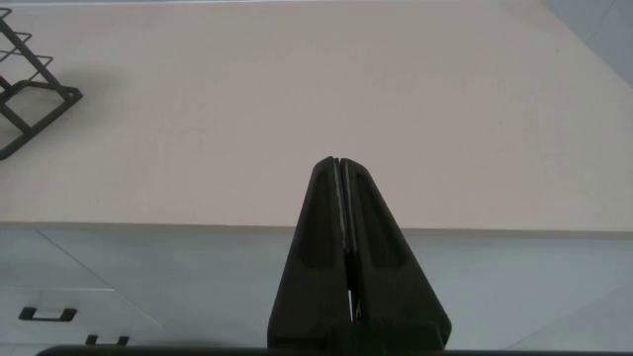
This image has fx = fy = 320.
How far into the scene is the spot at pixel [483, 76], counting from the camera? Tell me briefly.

Depth: 21.0 inches.

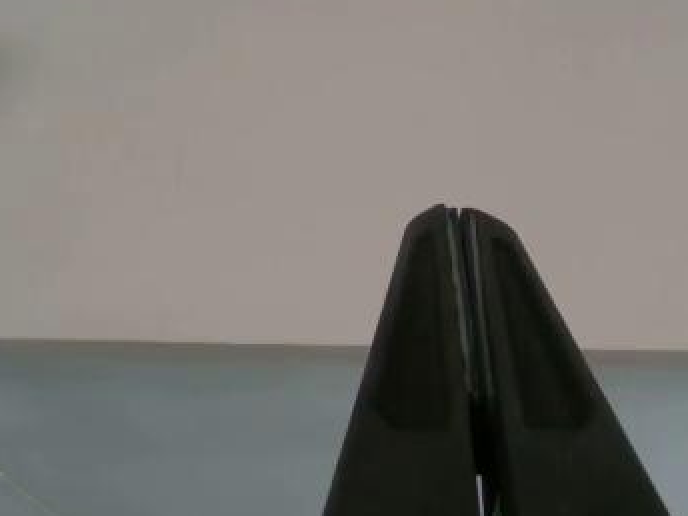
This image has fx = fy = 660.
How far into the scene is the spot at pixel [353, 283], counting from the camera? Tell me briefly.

Depth: 15.2 inches.

